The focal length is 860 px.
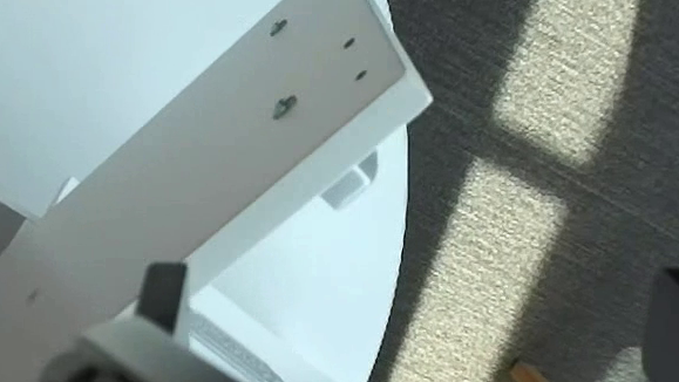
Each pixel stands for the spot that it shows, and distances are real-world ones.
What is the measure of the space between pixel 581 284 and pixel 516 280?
11.4 centimetres

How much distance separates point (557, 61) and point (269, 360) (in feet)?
3.228

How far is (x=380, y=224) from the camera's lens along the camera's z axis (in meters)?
0.600

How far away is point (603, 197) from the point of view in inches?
58.66

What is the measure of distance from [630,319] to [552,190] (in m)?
0.306

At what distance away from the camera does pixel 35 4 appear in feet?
1.696

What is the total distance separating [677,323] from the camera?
16.0 centimetres

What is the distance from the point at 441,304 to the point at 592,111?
0.414m

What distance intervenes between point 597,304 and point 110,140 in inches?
47.31

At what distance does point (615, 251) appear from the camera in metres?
1.534

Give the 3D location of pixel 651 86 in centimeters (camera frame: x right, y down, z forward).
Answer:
(49.3, -16.8, 142.5)

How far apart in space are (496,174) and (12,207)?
41.76 inches

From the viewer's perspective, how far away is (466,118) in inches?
55.30

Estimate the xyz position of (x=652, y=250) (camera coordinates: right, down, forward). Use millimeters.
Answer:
(533, 101, 1540)

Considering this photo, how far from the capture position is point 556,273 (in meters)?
1.538

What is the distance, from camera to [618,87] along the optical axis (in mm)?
1421

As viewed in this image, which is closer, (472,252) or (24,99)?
(24,99)

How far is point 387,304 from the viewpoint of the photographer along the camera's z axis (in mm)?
627

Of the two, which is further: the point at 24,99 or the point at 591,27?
the point at 591,27

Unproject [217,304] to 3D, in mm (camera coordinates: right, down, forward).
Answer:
(-80, 74, 558)
